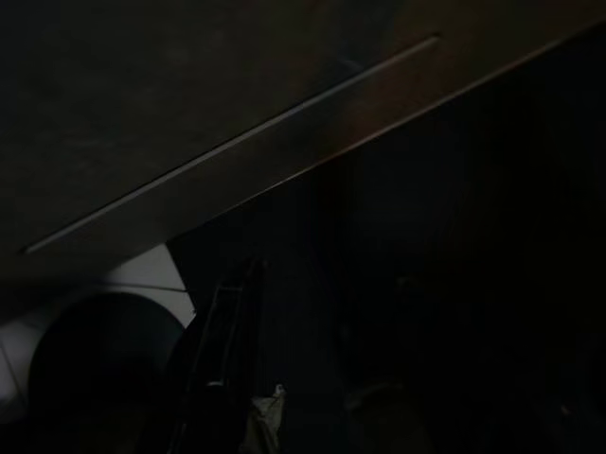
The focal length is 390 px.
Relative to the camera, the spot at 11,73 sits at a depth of 0.186 m.
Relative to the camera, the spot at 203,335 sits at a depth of 0.078 m.
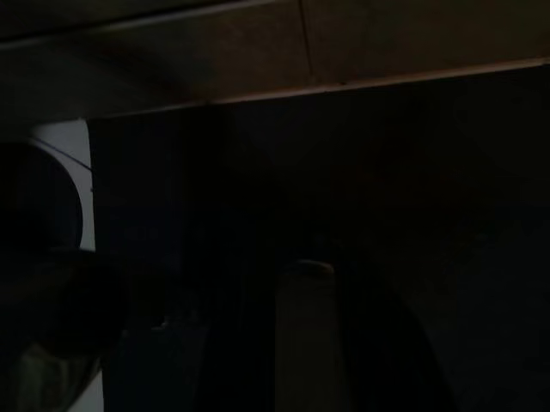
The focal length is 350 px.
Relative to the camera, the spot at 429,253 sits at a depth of 0.559 m.
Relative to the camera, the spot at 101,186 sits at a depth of 0.683 m.
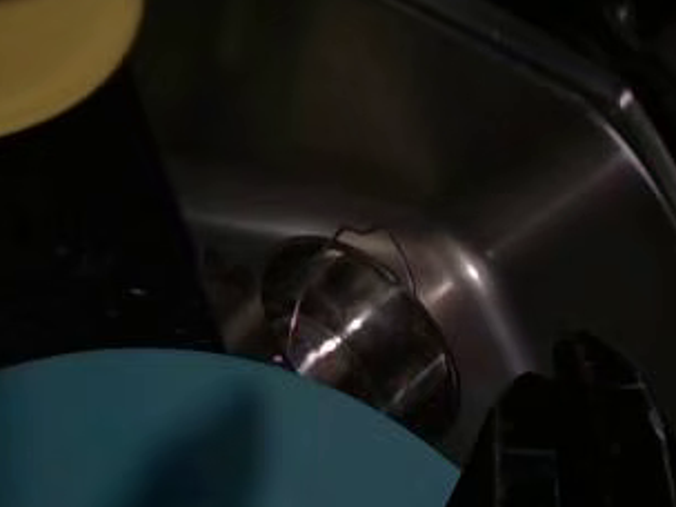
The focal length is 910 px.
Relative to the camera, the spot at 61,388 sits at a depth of 0.169 m.
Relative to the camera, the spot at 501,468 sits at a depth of 0.082 m.
